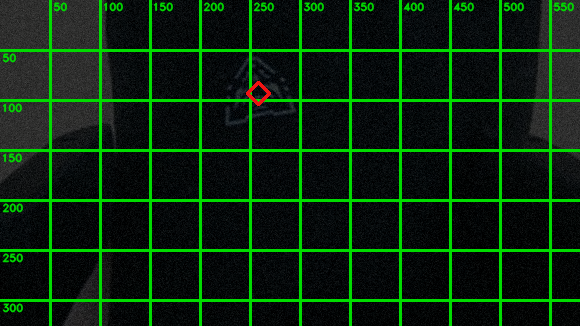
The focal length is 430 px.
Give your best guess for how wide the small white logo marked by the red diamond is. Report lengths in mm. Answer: 14 millimetres
